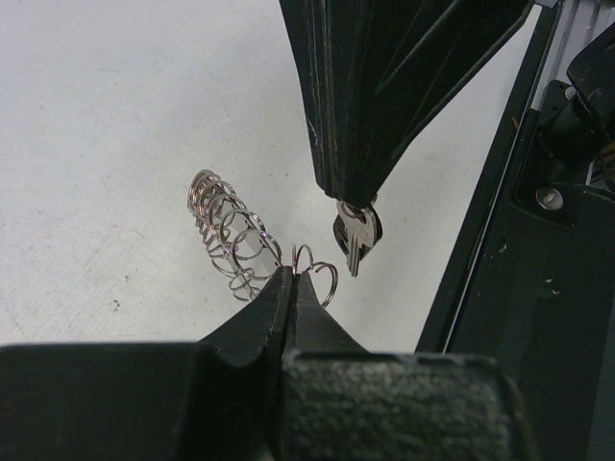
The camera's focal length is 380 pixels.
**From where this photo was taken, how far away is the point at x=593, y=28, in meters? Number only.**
0.533

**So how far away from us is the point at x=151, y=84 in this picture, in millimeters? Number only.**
448

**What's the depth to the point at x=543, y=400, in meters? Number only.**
0.335

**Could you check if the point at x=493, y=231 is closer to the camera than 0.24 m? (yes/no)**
no

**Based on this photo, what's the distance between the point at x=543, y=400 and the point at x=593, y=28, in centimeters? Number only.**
52.4

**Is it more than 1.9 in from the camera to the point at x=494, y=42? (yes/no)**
yes

